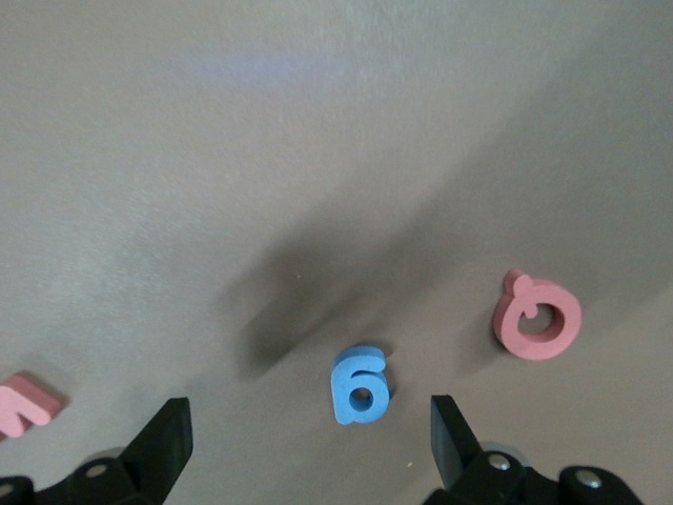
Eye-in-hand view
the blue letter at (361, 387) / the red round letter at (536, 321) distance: 79 mm.
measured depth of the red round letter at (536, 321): 168 mm.
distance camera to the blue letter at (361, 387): 176 mm.
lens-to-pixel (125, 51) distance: 139 mm.
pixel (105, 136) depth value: 147 mm.
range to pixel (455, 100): 145 mm.
